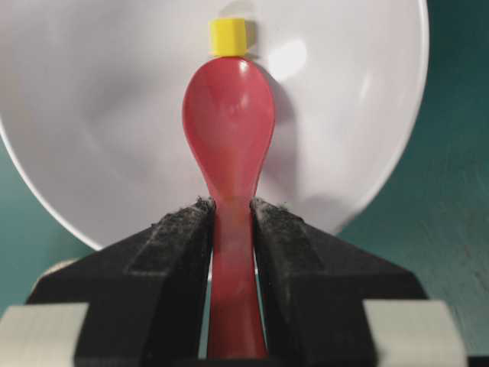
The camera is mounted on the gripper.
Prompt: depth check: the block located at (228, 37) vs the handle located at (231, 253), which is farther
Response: block

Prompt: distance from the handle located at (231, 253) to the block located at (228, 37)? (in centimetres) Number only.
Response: 9.8

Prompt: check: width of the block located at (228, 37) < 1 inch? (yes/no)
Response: Yes.

